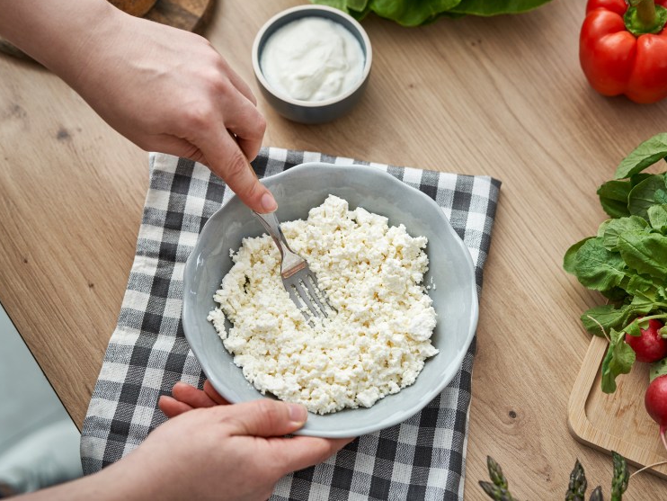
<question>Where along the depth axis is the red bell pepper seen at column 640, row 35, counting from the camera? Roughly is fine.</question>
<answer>763 mm.</answer>
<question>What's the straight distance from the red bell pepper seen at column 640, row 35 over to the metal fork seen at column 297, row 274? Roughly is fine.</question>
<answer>318 mm.</answer>
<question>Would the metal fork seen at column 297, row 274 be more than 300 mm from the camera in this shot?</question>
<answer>Yes.</answer>
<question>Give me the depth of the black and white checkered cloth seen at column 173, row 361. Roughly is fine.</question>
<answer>697 mm.</answer>
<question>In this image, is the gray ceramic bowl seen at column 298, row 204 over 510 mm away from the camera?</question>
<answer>Yes.</answer>
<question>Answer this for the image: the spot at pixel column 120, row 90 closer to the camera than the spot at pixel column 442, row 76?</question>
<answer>Yes.</answer>
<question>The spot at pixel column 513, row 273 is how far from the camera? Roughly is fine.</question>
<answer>742 mm.</answer>
